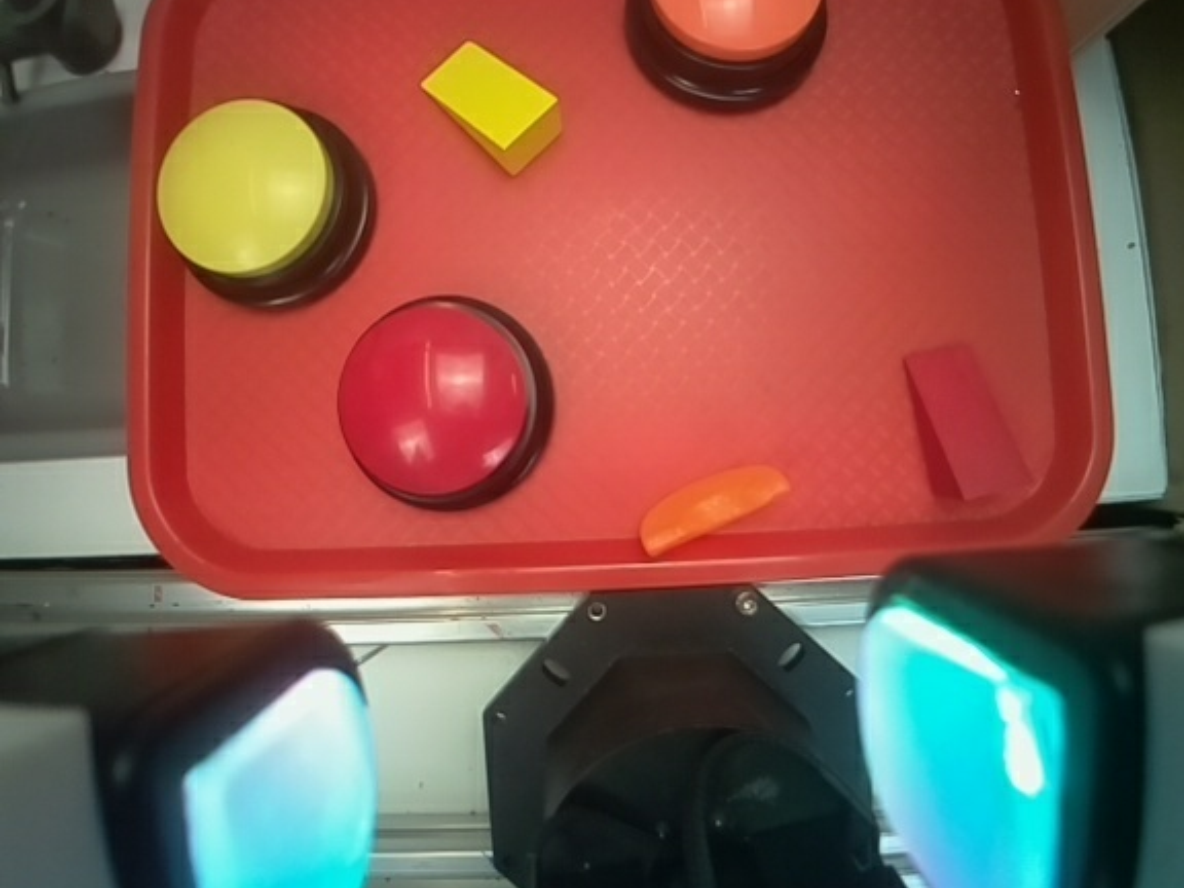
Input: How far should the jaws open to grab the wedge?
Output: 35 millimetres, roughly.
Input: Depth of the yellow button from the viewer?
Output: Approximately 265 millimetres.
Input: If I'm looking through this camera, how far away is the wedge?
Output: 285 millimetres.
